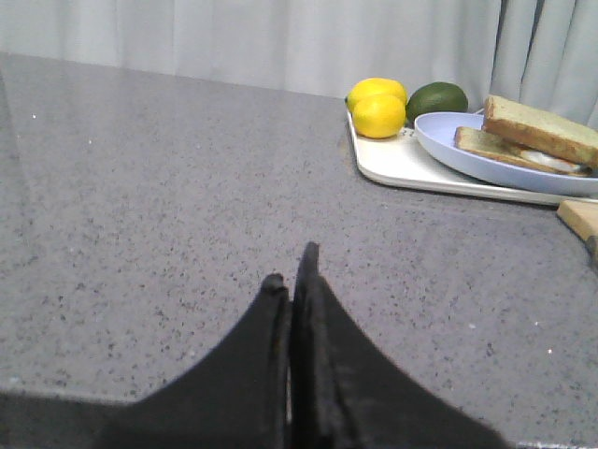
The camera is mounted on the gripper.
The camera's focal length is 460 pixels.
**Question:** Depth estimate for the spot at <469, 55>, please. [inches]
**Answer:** 29.0 in.

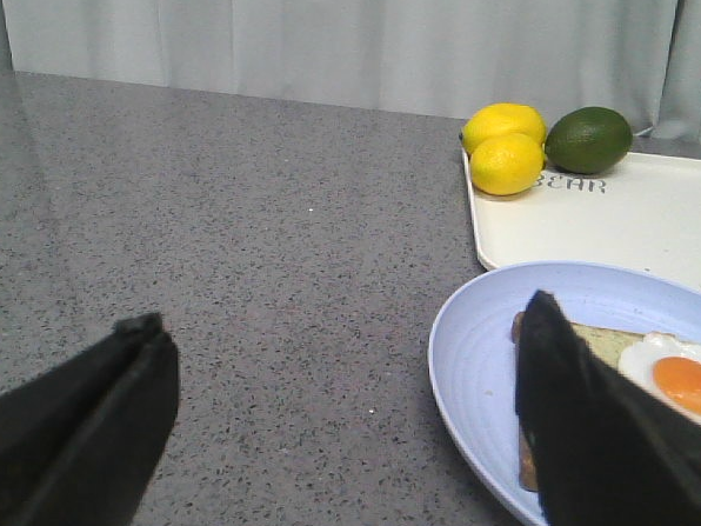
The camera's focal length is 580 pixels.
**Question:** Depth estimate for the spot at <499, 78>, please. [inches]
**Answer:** 27.2 in.

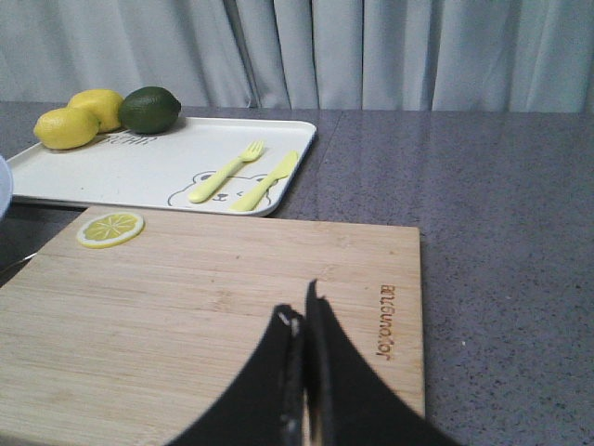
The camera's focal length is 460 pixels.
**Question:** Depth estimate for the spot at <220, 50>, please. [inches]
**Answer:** 29.4 in.

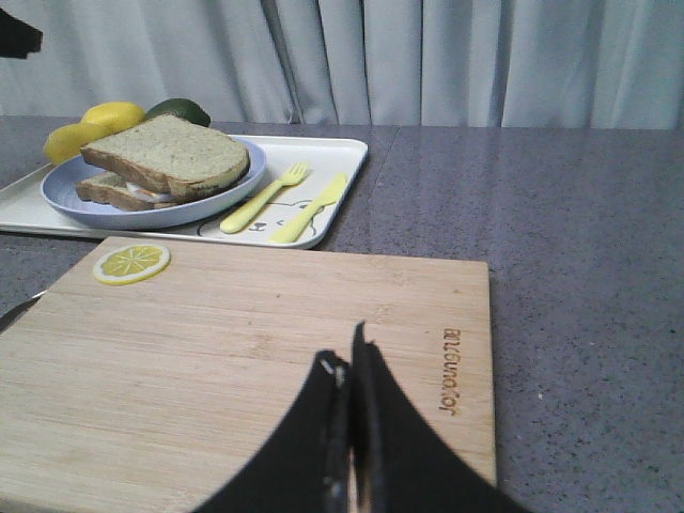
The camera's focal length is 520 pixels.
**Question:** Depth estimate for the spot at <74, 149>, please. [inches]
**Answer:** 24.5 in.

